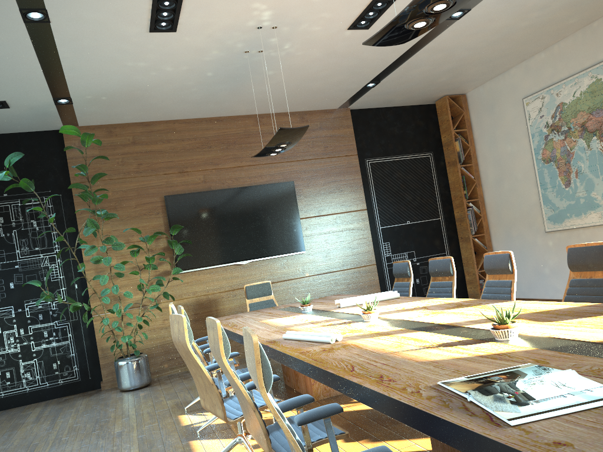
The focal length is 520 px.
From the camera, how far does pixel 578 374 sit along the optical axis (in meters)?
1.75

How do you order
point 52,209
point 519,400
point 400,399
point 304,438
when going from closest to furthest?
point 519,400, point 400,399, point 304,438, point 52,209

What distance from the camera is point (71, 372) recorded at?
23.8 ft

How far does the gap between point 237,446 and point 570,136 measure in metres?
6.12

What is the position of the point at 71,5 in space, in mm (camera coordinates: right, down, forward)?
(-1888, -2009, 4283)

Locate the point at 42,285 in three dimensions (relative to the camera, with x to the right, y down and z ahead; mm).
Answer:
(-3570, 492, 7195)

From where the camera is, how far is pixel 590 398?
1544 millimetres

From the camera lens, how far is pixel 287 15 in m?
5.08

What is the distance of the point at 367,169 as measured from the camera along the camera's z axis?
351 inches

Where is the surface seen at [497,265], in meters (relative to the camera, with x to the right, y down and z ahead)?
(1.77, 0.14, 4.70)

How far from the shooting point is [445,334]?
298cm

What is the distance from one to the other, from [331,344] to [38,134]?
603 centimetres

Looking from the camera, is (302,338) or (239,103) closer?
(302,338)

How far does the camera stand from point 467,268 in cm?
912

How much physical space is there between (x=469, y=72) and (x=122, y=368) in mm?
6558

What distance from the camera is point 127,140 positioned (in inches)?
299

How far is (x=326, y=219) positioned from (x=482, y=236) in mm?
2827

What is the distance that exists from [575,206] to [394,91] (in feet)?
10.4

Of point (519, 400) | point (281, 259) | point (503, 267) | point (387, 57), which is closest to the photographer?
point (519, 400)

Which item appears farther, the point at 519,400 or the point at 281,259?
the point at 281,259

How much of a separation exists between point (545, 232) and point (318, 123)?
3936 mm

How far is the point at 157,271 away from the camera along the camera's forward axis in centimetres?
760

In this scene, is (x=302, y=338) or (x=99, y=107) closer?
(x=302, y=338)
